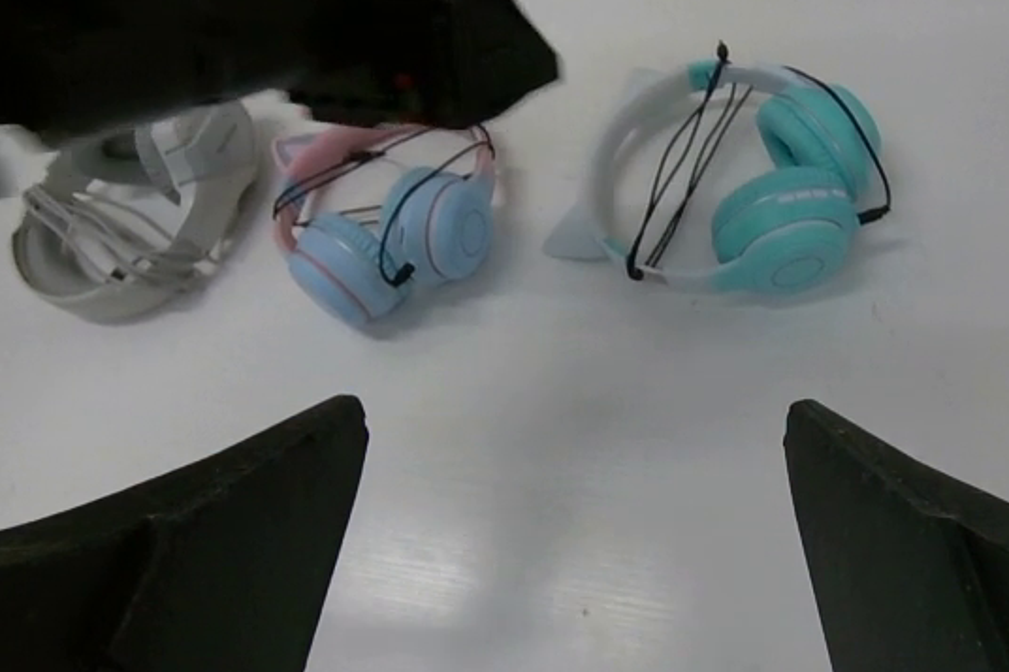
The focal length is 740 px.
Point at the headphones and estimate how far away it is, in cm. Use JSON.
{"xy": [83, 251], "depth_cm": 64.3}
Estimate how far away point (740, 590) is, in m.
0.418
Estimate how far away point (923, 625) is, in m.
0.086
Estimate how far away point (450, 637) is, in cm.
43.9
